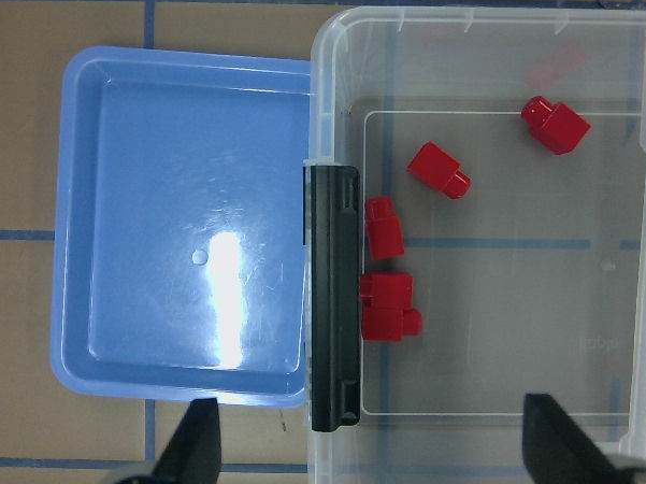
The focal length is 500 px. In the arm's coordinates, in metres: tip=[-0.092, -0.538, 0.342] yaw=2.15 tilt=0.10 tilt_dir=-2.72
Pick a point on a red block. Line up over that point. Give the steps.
Red block: at (557, 126)
Going straight down, the gripper lands at: (346, 311)
Error right in the picture: about 0.204 m
Error up in the picture: about 0.144 m
Picture right, in the arm's axes = (cos(yaw), sin(yaw)) = (cos(2.15), sin(2.15)) = (-0.547, 0.837)
Picture up, in the arm's axes = (-sin(yaw), cos(yaw)) = (-0.837, -0.547)
Move = error right * picture right + error up * picture up = 0.204 * (-0.547, 0.837) + 0.144 * (-0.837, -0.547) = (-0.232, 0.092) m
New position = tip + move = (-0.092, -0.538) + (-0.232, 0.092) = (-0.324, -0.446) m
Distance to move = sqrt((-0.232)^2 + 0.092^2) = 0.250 m
Lined up to begin with (within 0.02 m)? 0.250 >= 0.02, so no
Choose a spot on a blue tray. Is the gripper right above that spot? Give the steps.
Blue tray: at (177, 293)
Going straight down, the gripper lands at: (346, 311)
Error right in the picture: about -0.164 m
Error up in the picture: about -0.010 m (as if seen from straight overhead; perspective puts the point's pixel above the landing spot)
Picture right, in the arm's axes = (cos(yaw), sin(yaw)) = (cos(2.15), sin(2.15)) = (-0.547, 0.837)
Picture up, in the arm's axes = (-sin(yaw), cos(yaw)) = (-0.837, -0.547)
Move = error right * picture right + error up * picture up = -0.164 * (-0.547, 0.837) + (-0.010) * (-0.837, -0.547) = (0.098, -0.132) m
New position = tip + move = (-0.092, -0.538) + (0.098, -0.132) = (0.006, -0.670) m
Distance to move = sqrt(0.098^2 + (-0.132)^2) = 0.164 m
Lined up (within 0.02 m)? 0.164 >= 0.02, so no
